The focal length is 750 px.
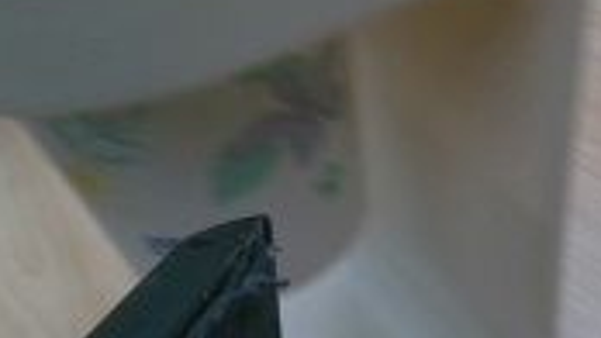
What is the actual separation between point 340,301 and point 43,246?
133 mm

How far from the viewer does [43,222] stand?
34.0 cm

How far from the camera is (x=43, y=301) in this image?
1.011 feet

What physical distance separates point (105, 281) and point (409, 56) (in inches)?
7.14

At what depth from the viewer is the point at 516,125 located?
14.4 centimetres

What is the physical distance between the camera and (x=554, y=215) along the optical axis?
0.158 m

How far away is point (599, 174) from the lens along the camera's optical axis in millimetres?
299

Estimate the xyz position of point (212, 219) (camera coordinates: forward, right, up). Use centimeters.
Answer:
(14.0, -1.5, -0.9)

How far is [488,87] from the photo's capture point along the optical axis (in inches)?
5.81

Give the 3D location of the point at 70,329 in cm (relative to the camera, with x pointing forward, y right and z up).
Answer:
(29.5, -8.1, -5.9)

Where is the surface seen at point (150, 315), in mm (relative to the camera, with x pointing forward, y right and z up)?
(78, -14, -14)

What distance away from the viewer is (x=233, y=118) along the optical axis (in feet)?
0.411

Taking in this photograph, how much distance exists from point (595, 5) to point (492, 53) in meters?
0.286

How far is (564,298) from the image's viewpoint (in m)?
0.259

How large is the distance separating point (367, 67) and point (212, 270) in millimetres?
122

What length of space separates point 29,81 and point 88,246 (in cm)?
23.9

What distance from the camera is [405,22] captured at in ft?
0.550
